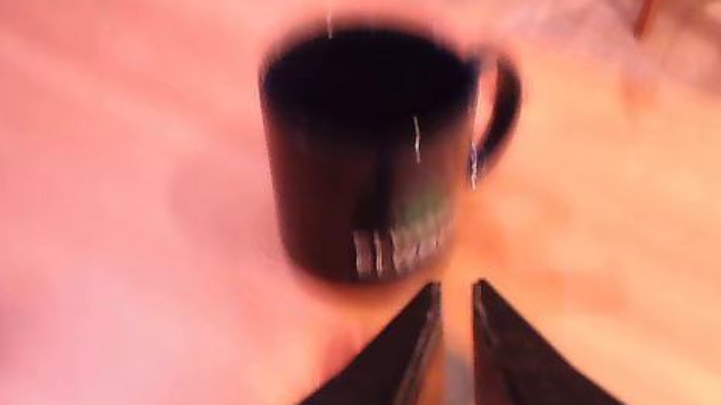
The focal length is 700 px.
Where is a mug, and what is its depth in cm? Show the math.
Location: (368, 103)
Opposite edges: (390, 25), (390, 278)
Size in the image = 278 - 25 = 253 px
True size ≈ 10.3 cm
Distance = focal length × true size / size in the image = 700 × 10.3 / 253 = 28.5 cm
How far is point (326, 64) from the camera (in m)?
0.29
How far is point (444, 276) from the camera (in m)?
0.31
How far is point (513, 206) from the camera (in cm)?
34.3
